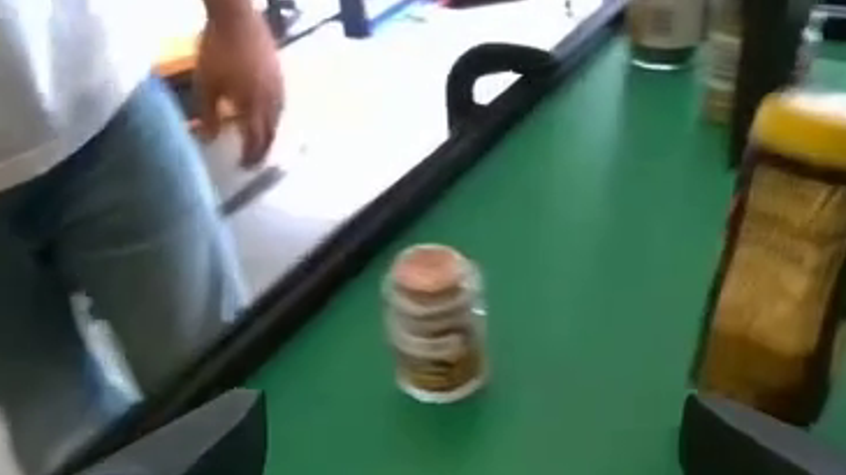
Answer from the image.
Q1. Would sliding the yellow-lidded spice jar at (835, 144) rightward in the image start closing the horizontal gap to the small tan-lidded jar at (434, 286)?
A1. no

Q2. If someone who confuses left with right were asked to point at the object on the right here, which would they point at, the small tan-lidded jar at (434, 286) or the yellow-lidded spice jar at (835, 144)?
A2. the small tan-lidded jar

